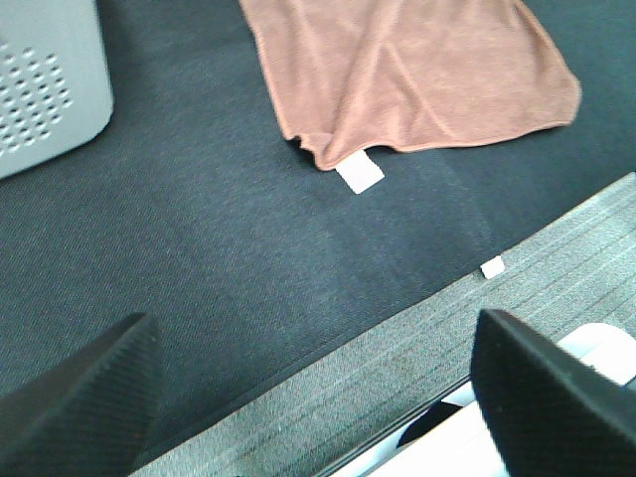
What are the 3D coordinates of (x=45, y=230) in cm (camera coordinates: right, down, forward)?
(-18.9, 0.9, 34.6)

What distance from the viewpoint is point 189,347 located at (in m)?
0.328

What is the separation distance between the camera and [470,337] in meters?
1.144

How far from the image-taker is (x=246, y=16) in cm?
47.6

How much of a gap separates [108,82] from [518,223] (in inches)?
13.87

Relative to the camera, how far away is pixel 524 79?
20.09 inches

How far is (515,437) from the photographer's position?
10.1 centimetres

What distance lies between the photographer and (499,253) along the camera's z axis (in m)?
0.415

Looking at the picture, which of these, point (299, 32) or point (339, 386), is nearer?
point (299, 32)

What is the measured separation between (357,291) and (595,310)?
1127mm

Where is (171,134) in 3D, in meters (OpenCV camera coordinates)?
(-0.118, -0.067, 0.401)

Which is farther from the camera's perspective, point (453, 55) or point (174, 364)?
point (453, 55)

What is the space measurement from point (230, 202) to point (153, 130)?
8.9 cm

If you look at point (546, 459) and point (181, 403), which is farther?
point (181, 403)

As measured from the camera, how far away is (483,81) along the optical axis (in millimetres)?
497

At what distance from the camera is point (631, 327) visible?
4.106ft

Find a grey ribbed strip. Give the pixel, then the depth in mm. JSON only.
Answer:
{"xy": [556, 269], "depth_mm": 1286}

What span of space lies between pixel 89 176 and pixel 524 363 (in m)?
0.351
